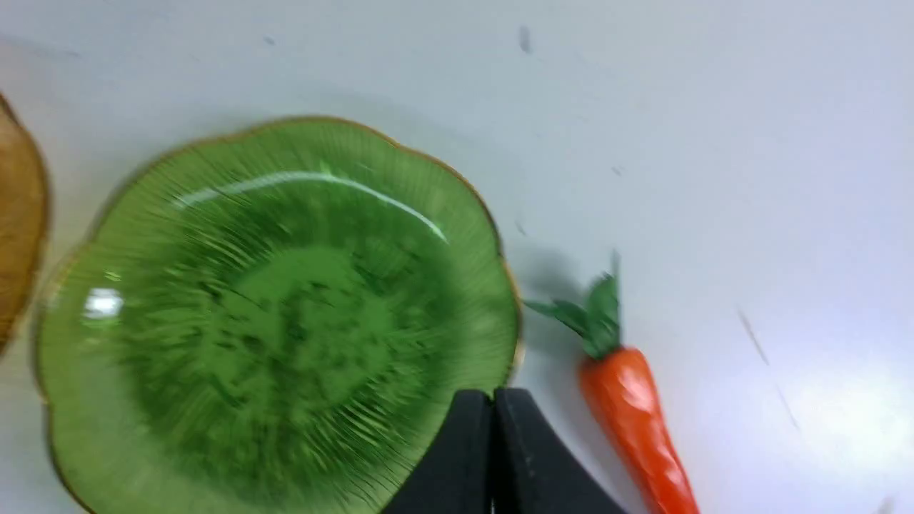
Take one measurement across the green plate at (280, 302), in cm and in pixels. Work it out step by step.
Physical size ~ 24.8 cm
Edge pixels: (41, 315), (518, 315)
Apparent size = 518 - 41 = 477 px
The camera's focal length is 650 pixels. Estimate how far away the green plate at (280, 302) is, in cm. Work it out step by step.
Distance = focal length * physical size / apparent size = 650 * 24.8 / 477 = 33.8 cm
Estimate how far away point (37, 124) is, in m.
0.367
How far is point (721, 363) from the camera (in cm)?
39.7
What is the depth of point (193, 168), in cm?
36.1
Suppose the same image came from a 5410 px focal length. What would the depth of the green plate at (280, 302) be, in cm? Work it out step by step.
Distance = focal length * physical size / apparent size = 5410 * 24.8 / 477 = 281.3 cm
